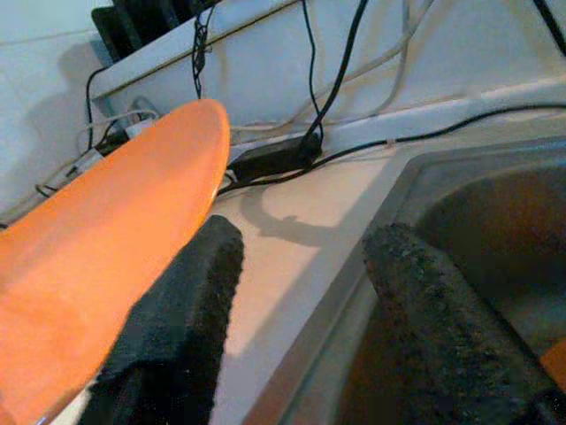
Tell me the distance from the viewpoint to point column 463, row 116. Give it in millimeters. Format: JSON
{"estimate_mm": 388}
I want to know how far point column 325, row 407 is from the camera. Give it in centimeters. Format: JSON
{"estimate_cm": 17.1}
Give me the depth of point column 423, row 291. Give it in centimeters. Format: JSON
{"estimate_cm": 7.2}
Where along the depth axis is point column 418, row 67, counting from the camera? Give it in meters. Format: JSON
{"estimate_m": 0.389}
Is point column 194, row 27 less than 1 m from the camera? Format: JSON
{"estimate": true}
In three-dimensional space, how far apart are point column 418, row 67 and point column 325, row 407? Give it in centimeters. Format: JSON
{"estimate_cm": 35.9}
